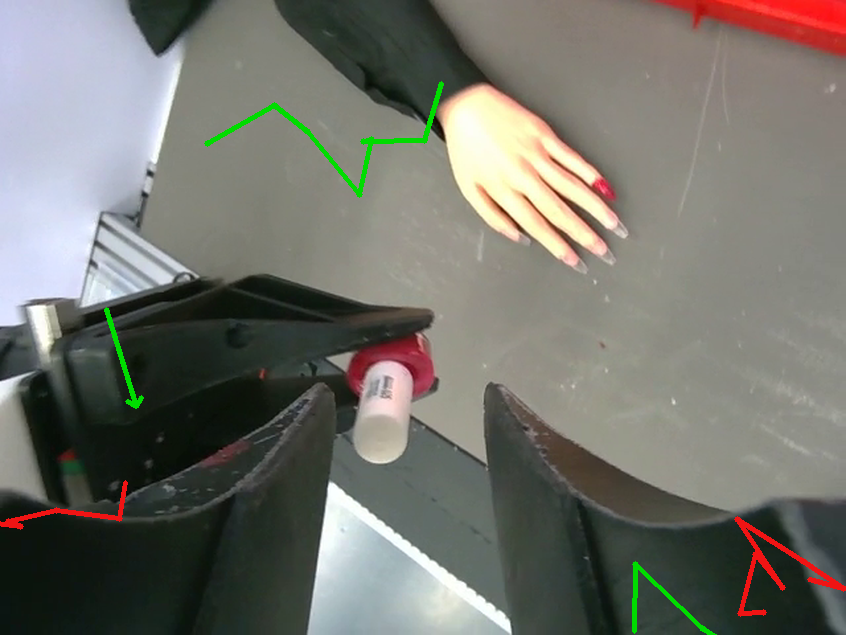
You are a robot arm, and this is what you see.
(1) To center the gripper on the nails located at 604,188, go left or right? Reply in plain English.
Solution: For alignment with the nails located at 604,188, the direction of travel is right.
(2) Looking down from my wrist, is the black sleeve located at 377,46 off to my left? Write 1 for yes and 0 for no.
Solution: 1
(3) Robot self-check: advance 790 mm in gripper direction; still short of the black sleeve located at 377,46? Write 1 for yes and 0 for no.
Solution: 0
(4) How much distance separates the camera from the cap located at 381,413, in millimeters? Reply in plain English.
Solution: From the lens, the cap located at 381,413 is about 160 mm away.
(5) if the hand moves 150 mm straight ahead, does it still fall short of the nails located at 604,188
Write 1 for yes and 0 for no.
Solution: 1
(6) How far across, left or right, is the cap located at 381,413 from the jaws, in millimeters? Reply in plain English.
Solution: The off-center distance of the cap located at 381,413 from the gripper centerline is 9 mm left.
